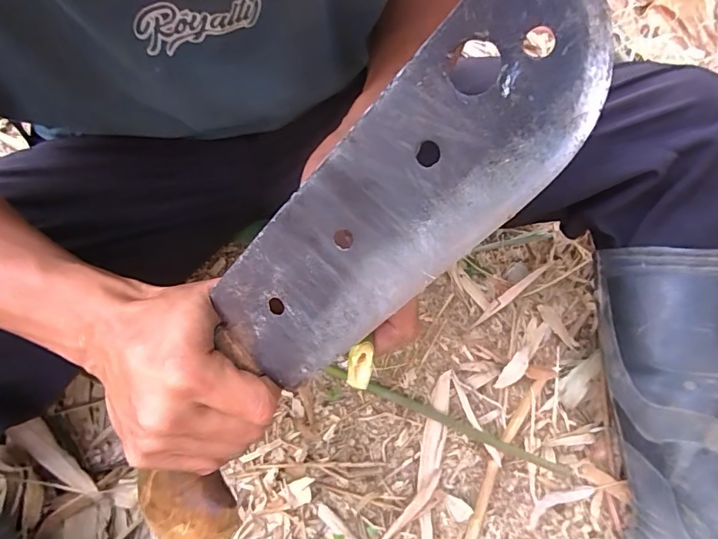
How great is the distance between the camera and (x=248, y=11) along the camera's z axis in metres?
0.26

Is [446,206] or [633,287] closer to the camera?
[446,206]

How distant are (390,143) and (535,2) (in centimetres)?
6.9

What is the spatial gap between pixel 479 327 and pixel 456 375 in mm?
75

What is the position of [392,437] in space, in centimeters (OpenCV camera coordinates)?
(3.4, 17.5, 50.4)

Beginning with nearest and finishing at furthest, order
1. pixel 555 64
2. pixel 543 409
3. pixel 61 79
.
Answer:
pixel 555 64, pixel 61 79, pixel 543 409

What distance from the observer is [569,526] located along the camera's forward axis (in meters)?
0.53

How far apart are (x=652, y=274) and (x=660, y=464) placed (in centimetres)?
18.5

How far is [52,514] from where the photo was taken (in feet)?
1.40

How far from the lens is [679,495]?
0.47 m

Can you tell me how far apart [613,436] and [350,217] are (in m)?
0.51

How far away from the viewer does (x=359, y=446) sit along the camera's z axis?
1.621ft

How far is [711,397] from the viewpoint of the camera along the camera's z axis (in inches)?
18.11

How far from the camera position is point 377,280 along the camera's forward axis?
0.697ft

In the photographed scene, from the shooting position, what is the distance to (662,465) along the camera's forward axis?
473 mm

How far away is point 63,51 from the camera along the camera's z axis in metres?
0.25

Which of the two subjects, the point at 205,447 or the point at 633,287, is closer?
the point at 205,447

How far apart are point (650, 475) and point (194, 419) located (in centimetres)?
46.5

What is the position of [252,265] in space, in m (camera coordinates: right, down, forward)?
(-0.053, -0.002, 0.237)

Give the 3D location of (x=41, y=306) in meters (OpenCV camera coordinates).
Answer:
(-0.181, 0.021, 0.270)

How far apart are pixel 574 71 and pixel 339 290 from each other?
127mm

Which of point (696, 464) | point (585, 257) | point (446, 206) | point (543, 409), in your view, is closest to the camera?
point (446, 206)

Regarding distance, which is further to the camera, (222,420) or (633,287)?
(633,287)
